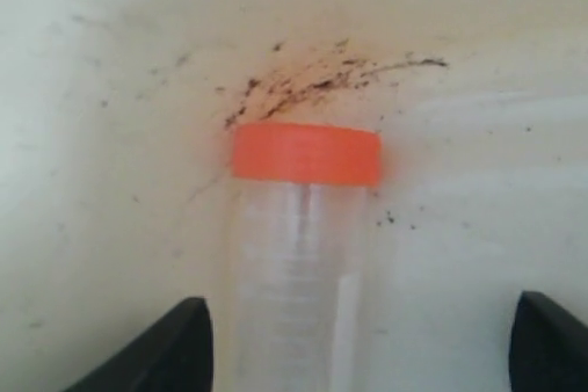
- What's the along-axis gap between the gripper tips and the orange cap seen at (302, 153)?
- 0.013 meters
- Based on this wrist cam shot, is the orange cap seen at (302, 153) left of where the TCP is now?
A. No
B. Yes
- B
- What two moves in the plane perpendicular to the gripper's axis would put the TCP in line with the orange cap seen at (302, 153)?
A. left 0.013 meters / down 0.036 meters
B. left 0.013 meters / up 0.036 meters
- B
